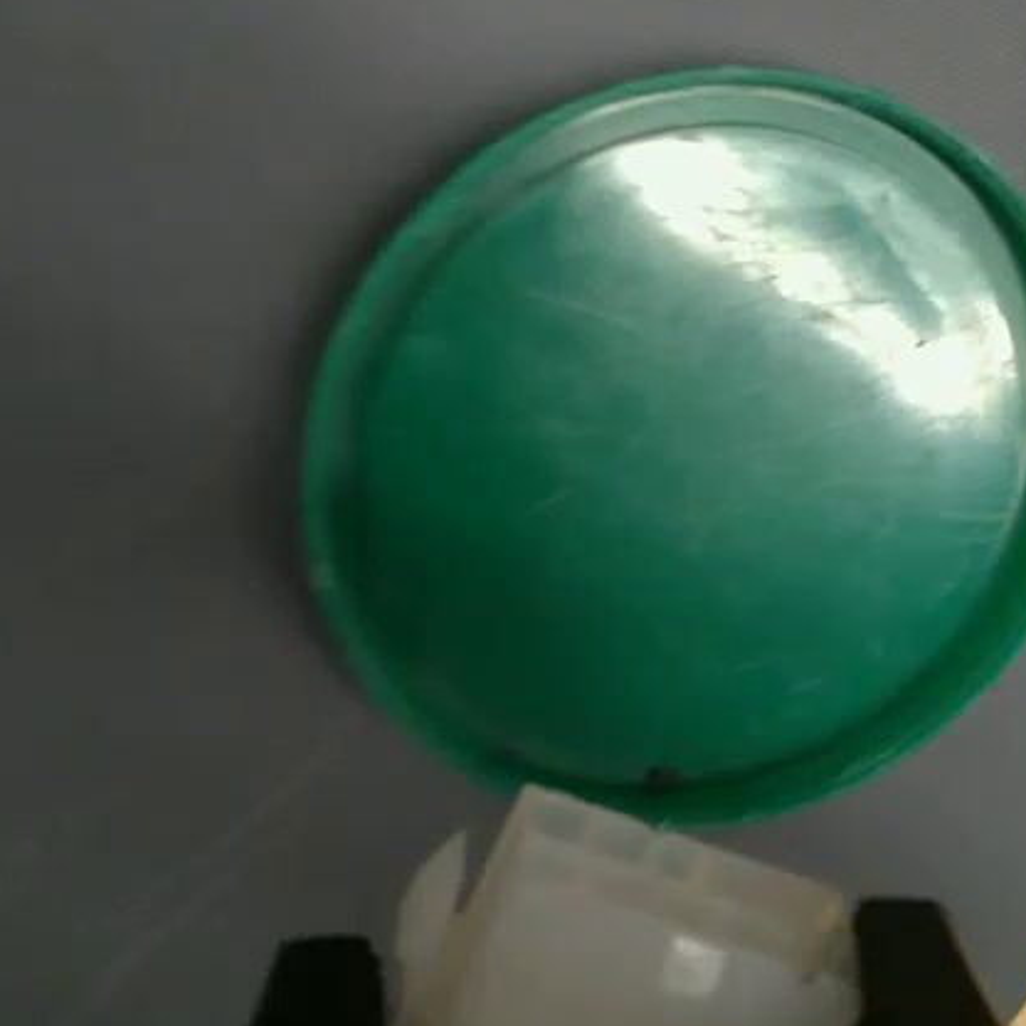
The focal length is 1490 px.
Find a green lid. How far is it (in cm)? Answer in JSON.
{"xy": [706, 422], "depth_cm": 16.8}
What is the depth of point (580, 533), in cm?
17.0
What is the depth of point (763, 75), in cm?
15.7
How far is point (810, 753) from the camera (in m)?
0.182
